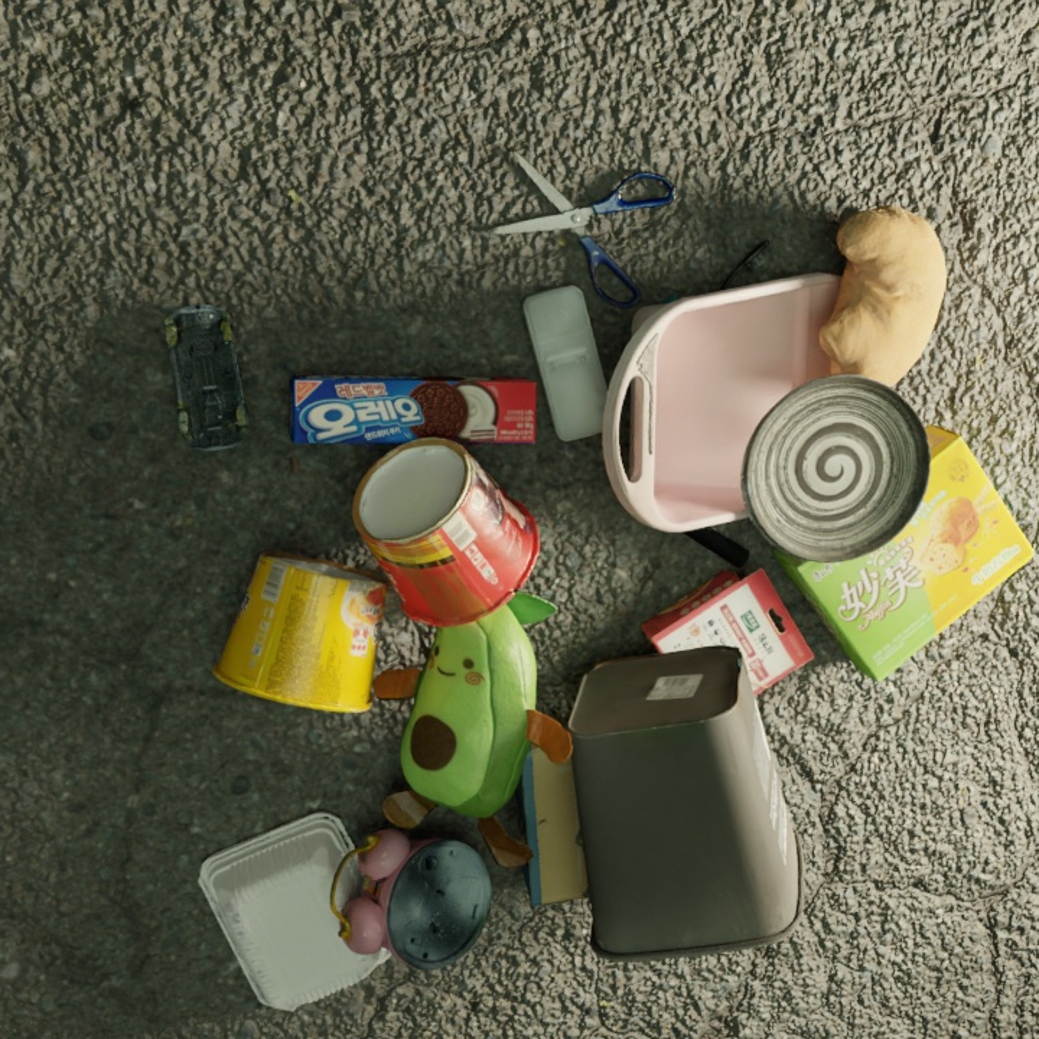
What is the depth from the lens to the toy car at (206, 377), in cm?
109.8
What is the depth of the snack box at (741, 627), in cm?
128.4
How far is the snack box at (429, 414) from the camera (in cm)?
114.0
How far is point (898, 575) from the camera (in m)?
1.266
